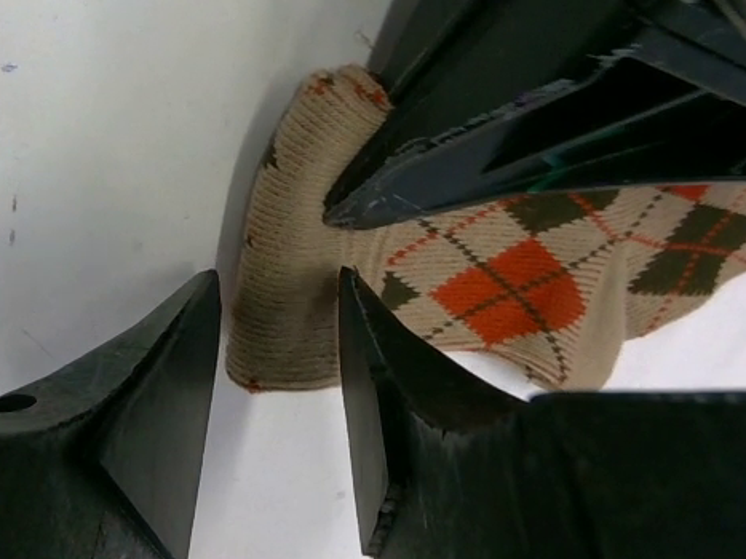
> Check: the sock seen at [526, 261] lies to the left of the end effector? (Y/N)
N
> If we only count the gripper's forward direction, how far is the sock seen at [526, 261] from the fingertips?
about 1 inch
